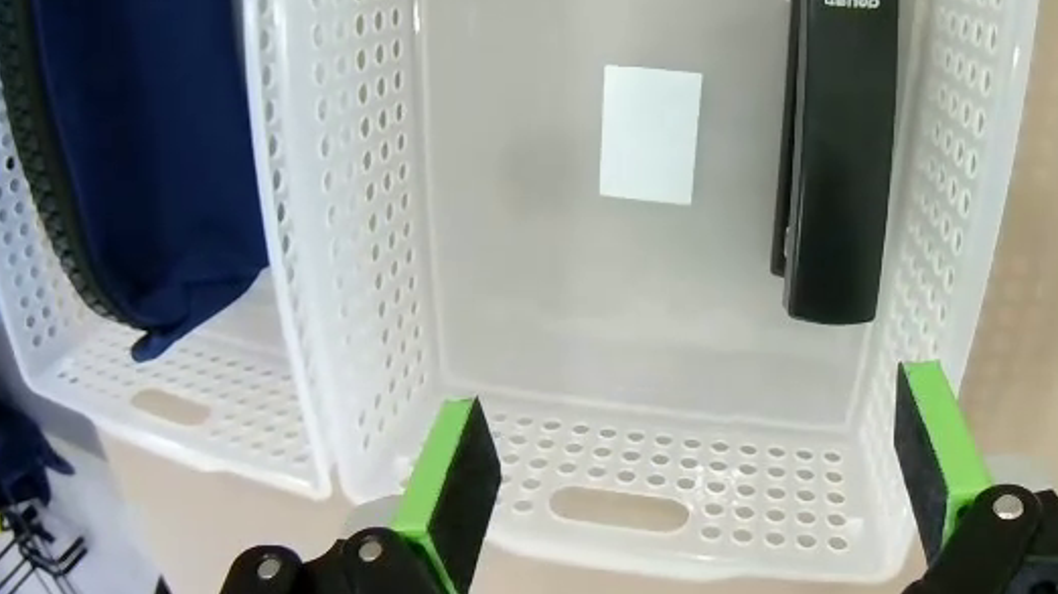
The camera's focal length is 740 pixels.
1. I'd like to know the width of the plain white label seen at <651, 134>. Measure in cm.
3.4 cm.
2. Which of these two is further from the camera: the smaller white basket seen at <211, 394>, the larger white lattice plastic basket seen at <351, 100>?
The smaller white basket.
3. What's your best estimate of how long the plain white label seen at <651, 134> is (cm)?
5.1 cm.
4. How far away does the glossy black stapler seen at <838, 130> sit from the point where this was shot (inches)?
8.5 in.
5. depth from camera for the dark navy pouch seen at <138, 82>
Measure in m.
0.233 m.
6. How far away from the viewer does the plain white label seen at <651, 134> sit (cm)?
27.1 cm.
